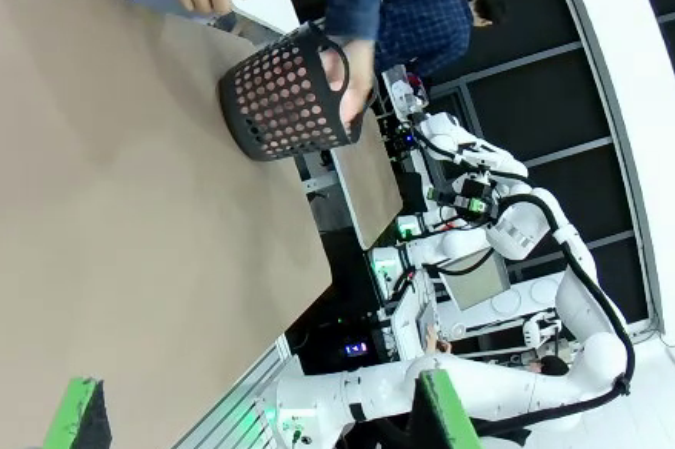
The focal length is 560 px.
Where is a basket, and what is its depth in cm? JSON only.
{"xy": [286, 96], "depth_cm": 92.3}
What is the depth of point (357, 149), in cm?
234.3
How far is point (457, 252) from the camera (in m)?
2.064
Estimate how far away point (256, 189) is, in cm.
103.1
